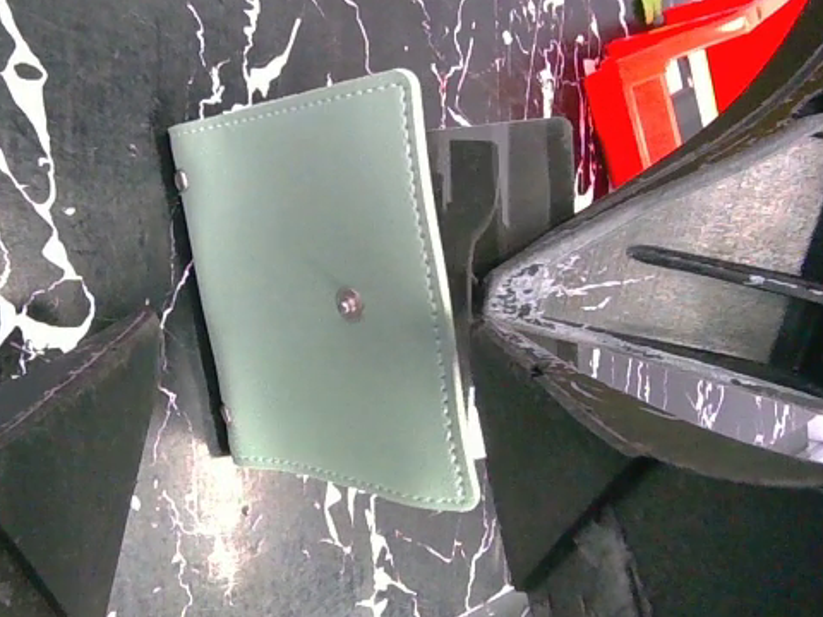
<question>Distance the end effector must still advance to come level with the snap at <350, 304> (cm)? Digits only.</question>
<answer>1.3</answer>
